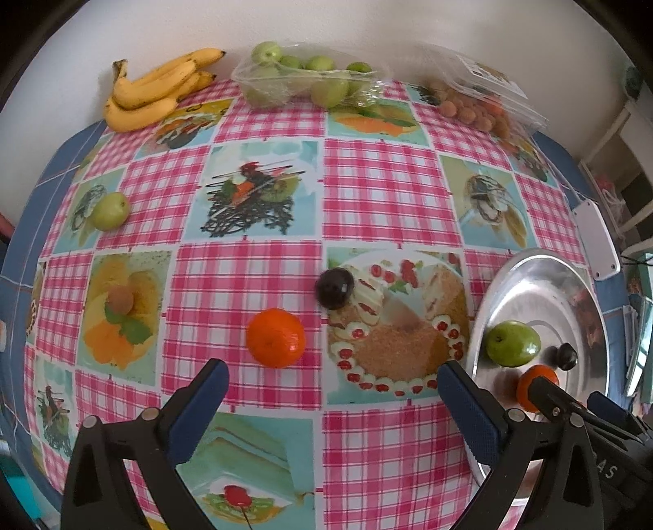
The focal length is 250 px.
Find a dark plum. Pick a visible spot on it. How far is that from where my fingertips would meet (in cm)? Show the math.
Where the fingertips would meet: at (330, 351), depth ~ 13.1 cm
Dark plum: at (335, 288), depth ~ 15.5 cm
Ahead = object depth - fingertip depth = 15.5 - 13.1 = 2.4 cm
Right of the fingertips ~ 0.3 cm
Down from the fingertips ~ -3.3 cm
Straight-line distance = sqrt(ahead**2 + right**2 + down**2) = sqrt(2.4**2 + 0.3**2 + (-3.3)**2) = 4.1 cm
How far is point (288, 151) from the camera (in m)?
0.219
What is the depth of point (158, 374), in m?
0.149
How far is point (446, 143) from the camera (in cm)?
23.9
